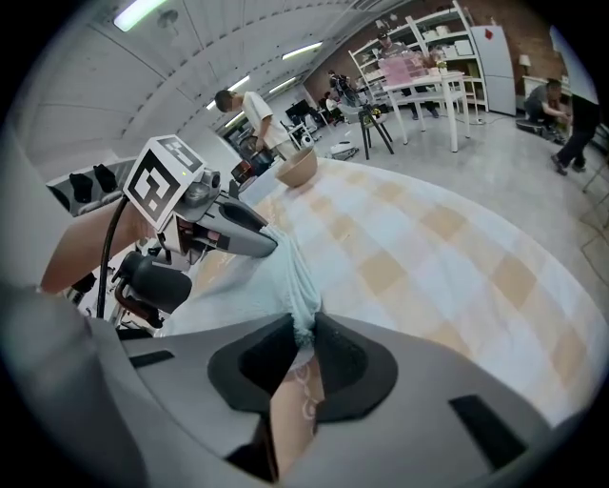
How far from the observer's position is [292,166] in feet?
1.114

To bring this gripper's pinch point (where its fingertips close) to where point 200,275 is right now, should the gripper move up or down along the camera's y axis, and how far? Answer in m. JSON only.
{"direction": "down", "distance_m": 0.052}

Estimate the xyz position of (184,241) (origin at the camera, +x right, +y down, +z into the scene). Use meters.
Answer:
(-0.143, -0.001, 0.136)

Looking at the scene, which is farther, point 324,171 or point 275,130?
point 275,130

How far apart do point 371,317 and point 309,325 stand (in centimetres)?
4.6

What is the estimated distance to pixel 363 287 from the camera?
110 mm

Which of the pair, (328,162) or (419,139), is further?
(419,139)

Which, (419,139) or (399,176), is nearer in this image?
(399,176)

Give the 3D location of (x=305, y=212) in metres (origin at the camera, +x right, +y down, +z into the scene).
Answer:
(-0.002, -0.049, 0.232)

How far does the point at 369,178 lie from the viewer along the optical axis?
0.616ft

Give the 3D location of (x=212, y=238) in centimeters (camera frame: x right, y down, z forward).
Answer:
(-11.0, -0.4, 14.9)

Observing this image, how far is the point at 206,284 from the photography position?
30.9cm

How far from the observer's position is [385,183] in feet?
0.538

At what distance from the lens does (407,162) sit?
1.283 m

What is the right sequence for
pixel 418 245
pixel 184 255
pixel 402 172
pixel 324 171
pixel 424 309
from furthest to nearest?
pixel 402 172 > pixel 324 171 > pixel 184 255 > pixel 418 245 > pixel 424 309

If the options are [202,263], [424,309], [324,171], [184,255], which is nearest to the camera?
[424,309]

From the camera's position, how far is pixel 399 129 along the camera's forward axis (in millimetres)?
1835

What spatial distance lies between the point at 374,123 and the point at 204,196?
2011 mm

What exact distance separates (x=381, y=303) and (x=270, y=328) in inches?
3.11

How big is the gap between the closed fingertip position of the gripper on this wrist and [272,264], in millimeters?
75

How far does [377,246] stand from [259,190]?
1.594 m

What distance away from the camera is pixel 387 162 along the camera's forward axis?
1.470 meters

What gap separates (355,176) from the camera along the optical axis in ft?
0.694

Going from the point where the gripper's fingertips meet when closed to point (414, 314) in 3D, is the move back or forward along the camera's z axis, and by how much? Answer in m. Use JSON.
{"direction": "back", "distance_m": 0.030}

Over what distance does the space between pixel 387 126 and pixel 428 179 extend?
207.9 cm

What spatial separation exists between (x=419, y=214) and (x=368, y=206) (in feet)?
0.191

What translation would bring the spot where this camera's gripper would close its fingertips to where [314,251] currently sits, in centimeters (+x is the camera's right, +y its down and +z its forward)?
(1.5, -4.3, 6.1)
